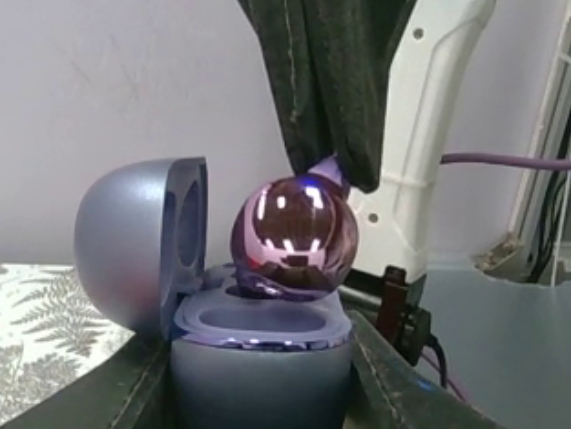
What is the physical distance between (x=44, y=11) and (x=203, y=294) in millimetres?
637

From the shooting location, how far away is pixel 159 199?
100mm

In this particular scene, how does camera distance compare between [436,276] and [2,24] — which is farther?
[436,276]

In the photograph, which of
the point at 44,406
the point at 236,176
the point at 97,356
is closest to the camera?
the point at 44,406

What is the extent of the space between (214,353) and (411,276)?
1.261 ft

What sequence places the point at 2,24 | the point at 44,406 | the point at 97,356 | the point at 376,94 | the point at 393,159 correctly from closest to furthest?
the point at 44,406, the point at 376,94, the point at 393,159, the point at 97,356, the point at 2,24

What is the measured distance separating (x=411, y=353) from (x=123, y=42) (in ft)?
1.369

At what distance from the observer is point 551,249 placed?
80.4 centimetres

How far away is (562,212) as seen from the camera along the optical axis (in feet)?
2.533

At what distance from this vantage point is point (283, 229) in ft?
0.327

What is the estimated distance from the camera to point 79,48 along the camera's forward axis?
0.695 meters

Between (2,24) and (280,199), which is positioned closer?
(280,199)

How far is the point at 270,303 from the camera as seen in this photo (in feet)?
0.364

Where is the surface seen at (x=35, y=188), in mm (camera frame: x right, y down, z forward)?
(-264, -27, 750)

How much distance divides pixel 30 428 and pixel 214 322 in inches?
1.20

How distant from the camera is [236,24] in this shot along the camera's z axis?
27.65 inches

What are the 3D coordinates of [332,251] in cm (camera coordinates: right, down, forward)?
(0.7, 0.5, 9.9)

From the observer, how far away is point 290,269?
3.98 inches

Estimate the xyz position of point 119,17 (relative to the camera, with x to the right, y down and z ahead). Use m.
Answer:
(-0.159, -0.189, 0.687)

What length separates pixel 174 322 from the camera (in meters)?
0.107

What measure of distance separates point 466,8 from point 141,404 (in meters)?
0.396

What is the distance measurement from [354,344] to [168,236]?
0.037m

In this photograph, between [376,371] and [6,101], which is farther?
[6,101]
